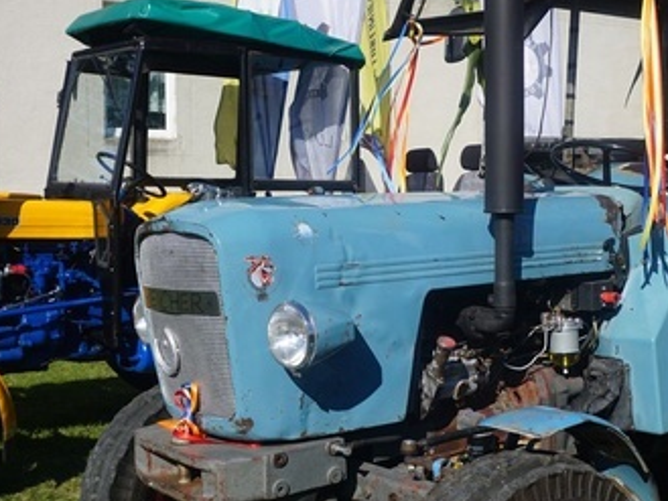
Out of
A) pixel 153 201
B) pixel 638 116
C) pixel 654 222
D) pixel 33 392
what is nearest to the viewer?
pixel 654 222

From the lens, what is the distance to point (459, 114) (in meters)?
4.34

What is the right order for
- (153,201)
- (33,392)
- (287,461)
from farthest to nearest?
(33,392), (153,201), (287,461)

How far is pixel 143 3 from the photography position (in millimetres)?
5180

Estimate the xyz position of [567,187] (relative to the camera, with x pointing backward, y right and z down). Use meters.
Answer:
(-3.33, 0.74, -0.20)

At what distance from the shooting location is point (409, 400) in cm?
273

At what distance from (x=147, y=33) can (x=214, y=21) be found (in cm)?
34

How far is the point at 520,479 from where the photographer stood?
2349mm

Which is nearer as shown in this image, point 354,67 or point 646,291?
point 646,291

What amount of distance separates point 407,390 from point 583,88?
1.68 m

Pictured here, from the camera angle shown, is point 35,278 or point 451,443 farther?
point 35,278

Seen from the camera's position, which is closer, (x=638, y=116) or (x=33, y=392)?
(x=638, y=116)

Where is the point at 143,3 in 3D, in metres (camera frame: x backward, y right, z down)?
(-5.18, -0.89, -1.16)

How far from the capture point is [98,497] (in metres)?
3.10

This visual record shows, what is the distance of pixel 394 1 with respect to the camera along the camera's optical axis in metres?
12.3

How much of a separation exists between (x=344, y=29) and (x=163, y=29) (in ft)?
9.58

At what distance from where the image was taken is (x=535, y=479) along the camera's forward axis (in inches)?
92.8

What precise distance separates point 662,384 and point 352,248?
999 millimetres

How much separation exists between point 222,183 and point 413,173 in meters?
1.80

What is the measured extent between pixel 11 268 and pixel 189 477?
306cm

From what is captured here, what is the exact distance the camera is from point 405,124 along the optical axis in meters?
4.04

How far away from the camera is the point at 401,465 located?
267 centimetres

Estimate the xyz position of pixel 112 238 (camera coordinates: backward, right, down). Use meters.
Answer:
(-5.14, -1.04, -0.05)
